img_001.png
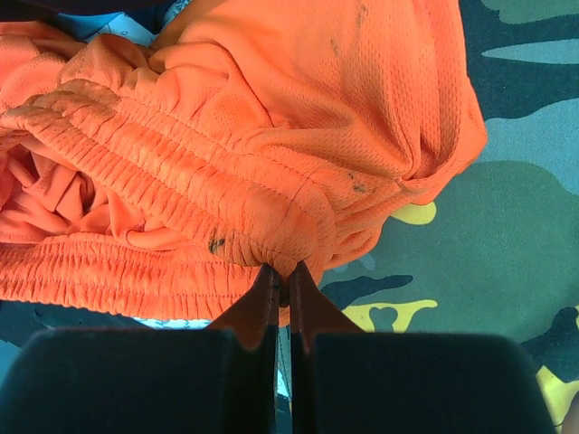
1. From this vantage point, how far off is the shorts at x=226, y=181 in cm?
14.3 centimetres
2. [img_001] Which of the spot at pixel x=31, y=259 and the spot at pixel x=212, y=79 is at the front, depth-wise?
the spot at pixel x=212, y=79
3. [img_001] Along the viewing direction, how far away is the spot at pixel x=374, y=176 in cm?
13.5 centimetres
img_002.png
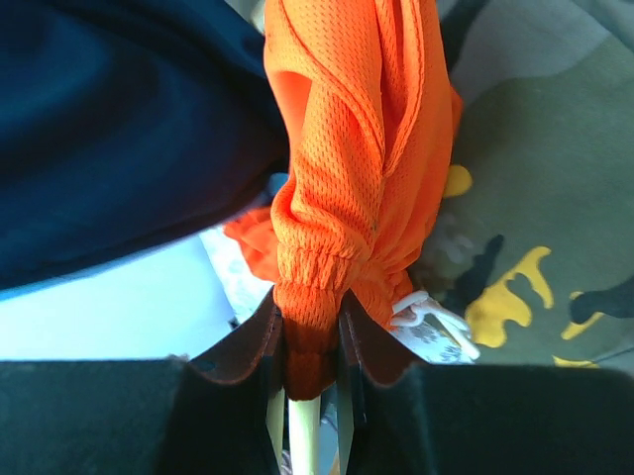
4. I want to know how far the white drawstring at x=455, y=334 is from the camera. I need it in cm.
27.8 centimetres
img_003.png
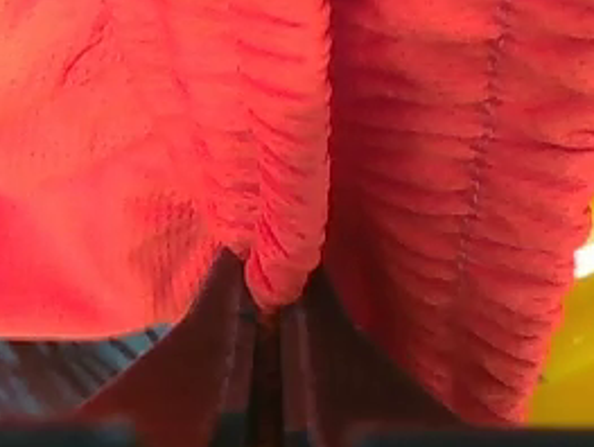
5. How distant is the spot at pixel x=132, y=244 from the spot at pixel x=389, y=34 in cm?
6.4 centimetres
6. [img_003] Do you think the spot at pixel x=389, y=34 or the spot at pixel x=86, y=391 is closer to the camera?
the spot at pixel x=389, y=34
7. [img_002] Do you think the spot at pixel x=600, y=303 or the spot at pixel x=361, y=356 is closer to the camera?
the spot at pixel x=361, y=356
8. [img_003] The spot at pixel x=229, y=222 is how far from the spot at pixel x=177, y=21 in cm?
2.9 centimetres
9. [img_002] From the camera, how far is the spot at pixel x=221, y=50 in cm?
32.0 centimetres
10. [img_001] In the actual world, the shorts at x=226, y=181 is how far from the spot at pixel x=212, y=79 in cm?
4.9 centimetres
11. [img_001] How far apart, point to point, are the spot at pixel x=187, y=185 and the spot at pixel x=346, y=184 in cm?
6.4 centimetres
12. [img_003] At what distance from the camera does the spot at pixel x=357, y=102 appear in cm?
10.5 centimetres
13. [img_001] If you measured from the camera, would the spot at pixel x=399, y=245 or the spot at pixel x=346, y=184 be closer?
the spot at pixel x=346, y=184
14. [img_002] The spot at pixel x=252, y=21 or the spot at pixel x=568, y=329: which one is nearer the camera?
the spot at pixel x=568, y=329
